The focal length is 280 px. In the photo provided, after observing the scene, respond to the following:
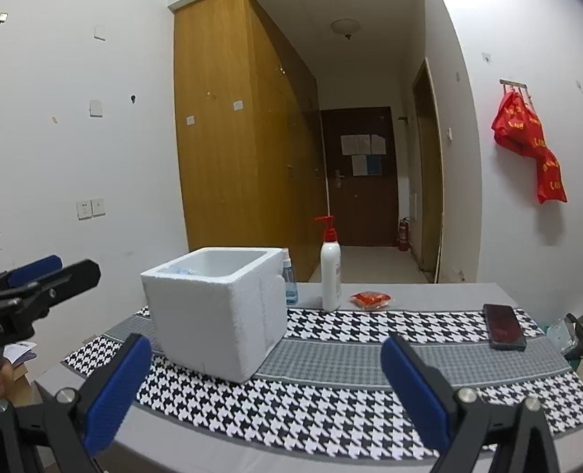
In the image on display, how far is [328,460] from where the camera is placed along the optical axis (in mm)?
219

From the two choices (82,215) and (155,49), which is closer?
(82,215)

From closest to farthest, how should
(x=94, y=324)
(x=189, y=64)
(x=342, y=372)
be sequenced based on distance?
(x=342, y=372) < (x=94, y=324) < (x=189, y=64)

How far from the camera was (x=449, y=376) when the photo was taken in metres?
0.322

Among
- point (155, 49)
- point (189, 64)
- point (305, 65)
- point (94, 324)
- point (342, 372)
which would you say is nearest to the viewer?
point (342, 372)

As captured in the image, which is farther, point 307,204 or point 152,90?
point 307,204

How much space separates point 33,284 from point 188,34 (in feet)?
7.116

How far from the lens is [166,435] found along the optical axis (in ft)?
0.808

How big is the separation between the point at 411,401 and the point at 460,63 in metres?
1.755

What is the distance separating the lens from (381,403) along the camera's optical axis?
298 millimetres

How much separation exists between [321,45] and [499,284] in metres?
2.940

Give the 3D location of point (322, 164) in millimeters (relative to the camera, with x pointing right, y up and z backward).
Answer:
(445, 1013, -3808)

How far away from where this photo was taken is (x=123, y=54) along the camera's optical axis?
1.157 m

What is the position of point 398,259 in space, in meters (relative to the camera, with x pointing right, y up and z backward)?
(1.384, -0.282, -3.367)

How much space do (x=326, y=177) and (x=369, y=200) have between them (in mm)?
724

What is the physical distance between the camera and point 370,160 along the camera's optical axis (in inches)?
150.48

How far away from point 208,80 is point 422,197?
2.345 meters

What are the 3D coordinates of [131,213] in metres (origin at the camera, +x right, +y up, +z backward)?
(-0.889, 0.143, -1.357)

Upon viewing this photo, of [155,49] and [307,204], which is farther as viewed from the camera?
[307,204]

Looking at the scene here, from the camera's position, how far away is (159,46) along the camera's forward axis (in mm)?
1443

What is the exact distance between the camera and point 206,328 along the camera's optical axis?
348mm

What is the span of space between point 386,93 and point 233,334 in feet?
13.705

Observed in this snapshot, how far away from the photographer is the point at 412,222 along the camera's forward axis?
3.549 meters
